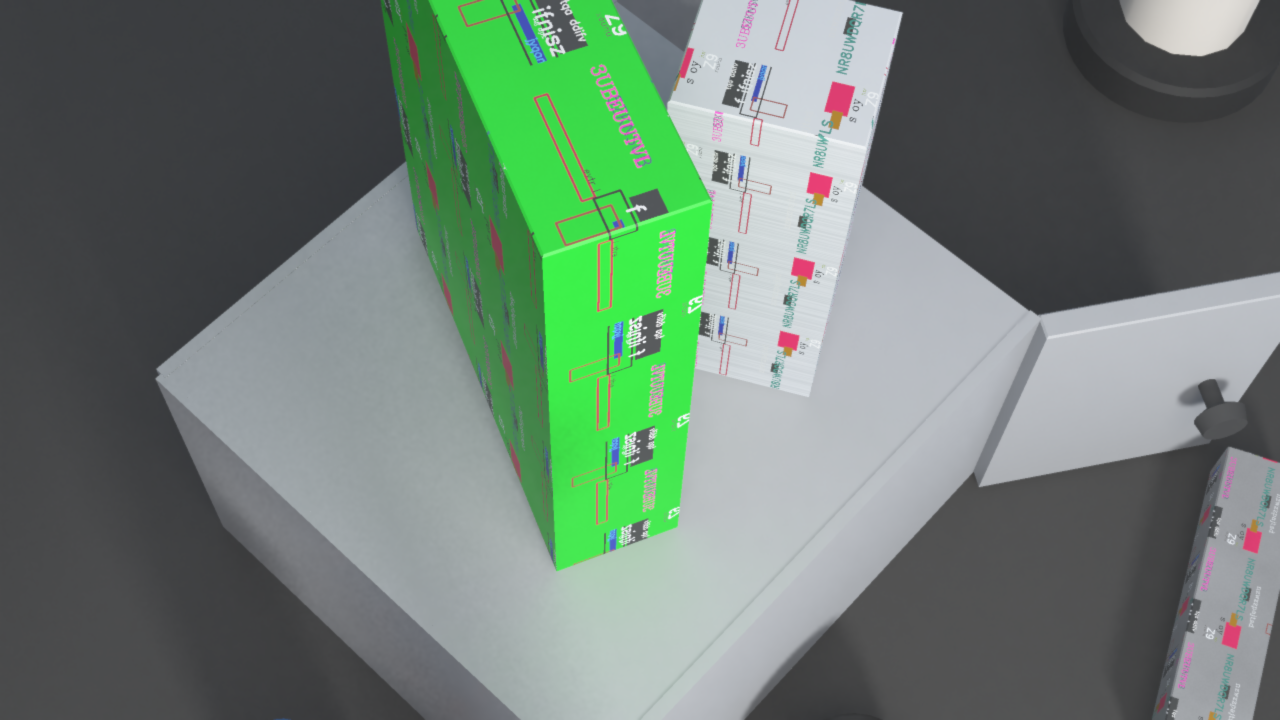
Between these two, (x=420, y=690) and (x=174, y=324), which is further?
(x=174, y=324)

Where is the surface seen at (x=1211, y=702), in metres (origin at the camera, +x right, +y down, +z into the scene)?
(0.300, 0.180, 0.958)

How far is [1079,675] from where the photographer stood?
100.1 cm

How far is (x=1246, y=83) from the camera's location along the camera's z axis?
45.32 inches

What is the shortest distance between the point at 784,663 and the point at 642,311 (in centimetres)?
37.6

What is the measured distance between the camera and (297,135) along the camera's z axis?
115.6 centimetres

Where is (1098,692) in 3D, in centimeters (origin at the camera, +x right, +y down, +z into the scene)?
(25.0, 18.1, 99.6)

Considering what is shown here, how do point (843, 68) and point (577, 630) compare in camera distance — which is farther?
point (577, 630)

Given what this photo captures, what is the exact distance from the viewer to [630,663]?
0.810m

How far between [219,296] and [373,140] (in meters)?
0.143

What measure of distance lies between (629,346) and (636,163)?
8.5 cm

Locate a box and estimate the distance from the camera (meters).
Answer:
(560, 249), 0.587 meters

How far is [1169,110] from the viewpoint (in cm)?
116.2

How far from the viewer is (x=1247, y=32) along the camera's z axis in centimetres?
116.8

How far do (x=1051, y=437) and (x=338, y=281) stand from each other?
15.68 inches

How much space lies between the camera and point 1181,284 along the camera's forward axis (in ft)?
3.672

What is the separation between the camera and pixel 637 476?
0.770 m
